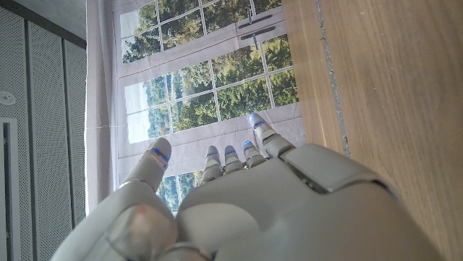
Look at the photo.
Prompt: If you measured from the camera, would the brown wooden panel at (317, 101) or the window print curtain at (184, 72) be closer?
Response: The brown wooden panel.

